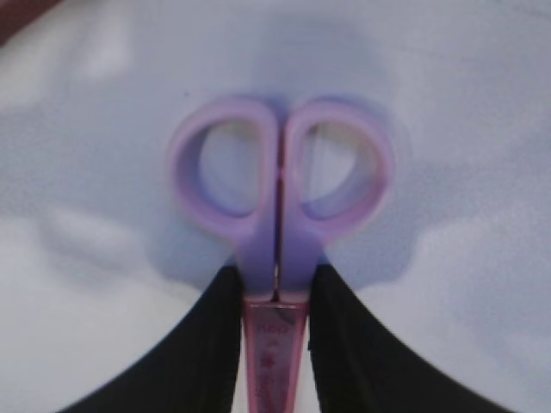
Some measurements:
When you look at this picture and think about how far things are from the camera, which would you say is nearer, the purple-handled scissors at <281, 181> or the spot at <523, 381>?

The purple-handled scissors at <281, 181> is closer.

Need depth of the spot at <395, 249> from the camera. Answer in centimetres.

That's 11.2 centimetres.

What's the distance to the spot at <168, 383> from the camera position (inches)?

It's roughly 2.6 inches from the lens.

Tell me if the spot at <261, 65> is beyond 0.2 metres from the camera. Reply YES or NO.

NO

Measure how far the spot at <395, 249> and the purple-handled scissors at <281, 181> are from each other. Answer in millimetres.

Best guess: 37 millimetres.

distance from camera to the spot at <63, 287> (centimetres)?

Close to 12.1 centimetres.

